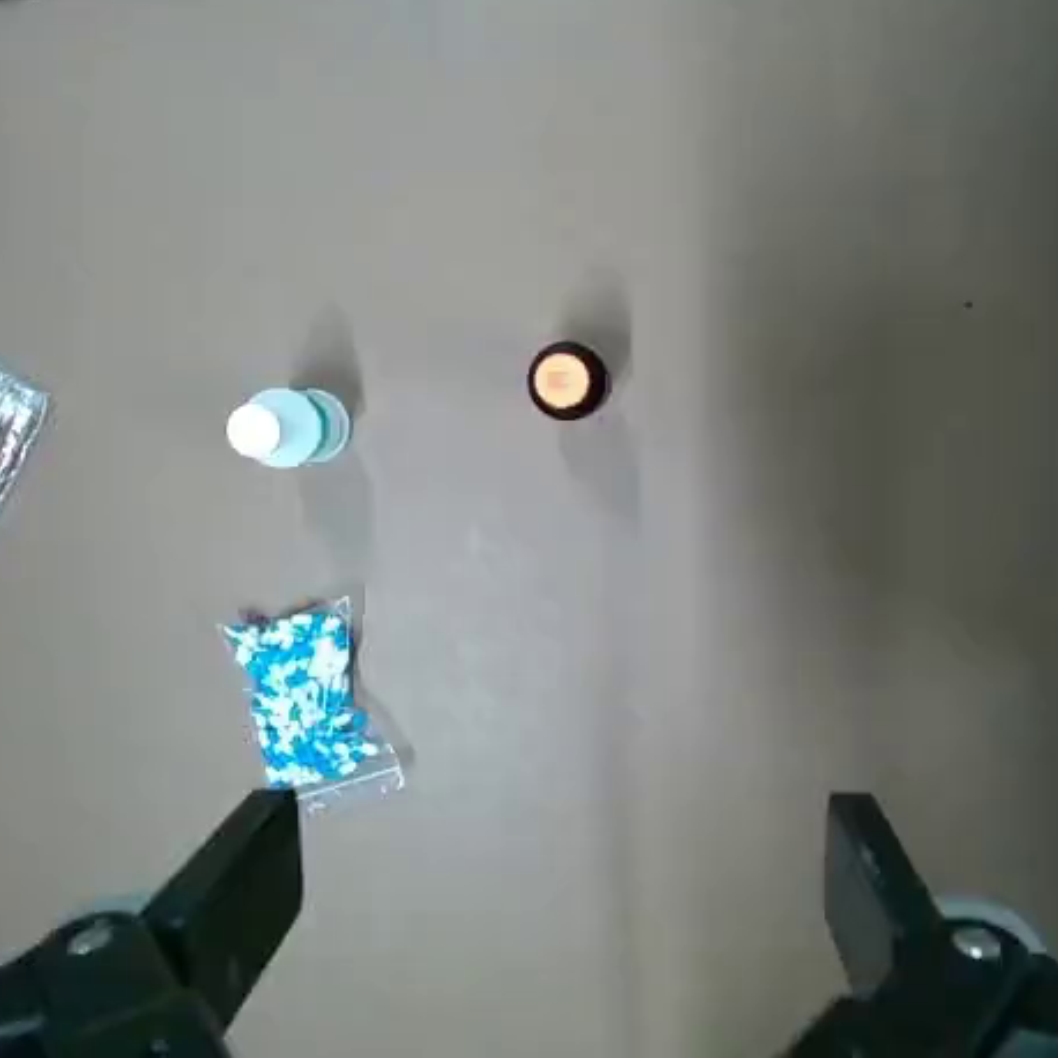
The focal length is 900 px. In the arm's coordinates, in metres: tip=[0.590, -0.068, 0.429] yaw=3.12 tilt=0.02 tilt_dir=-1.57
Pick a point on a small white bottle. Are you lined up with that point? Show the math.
Small white bottle: pixel (285, 428)
Where the gripper would land: (615, 526)
Error right in the image ~ -0.181 m
Error up in the image ~ 0.065 m
Image right, in the arm's axes = (cos(yaw), sin(yaw)) = (cos(3.12), sin(3.12)) = (-1.000, 0.022)
Image up, in the arm's axes = (-sin(yaw), cos(yaw)) = (-0.022, -1.000)
Move = error right * image right + error up * image up = -0.181 * (-1.000, 0.022) + 0.065 * (-0.022, -1.000) = (0.180, -0.069) m
New position = tip + move = (0.590, -0.068) + (0.180, -0.069) = (0.770, -0.137) m
Length of the move = sqrt(0.180**2 + (-0.069)**2) = 0.193 m
Lined up (within 0.02 m)? 0.193 >= 0.02, so no
